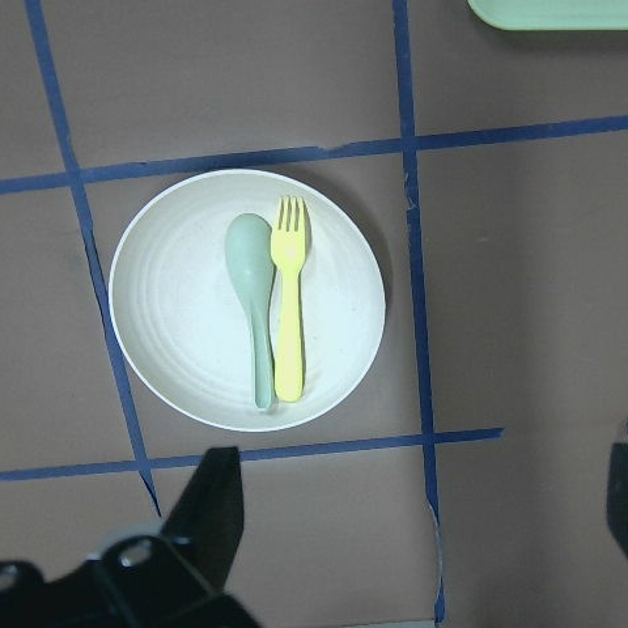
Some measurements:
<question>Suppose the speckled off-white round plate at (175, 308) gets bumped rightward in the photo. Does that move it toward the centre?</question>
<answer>Yes</answer>
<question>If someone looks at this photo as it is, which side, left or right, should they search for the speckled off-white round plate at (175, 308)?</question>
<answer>Left</answer>
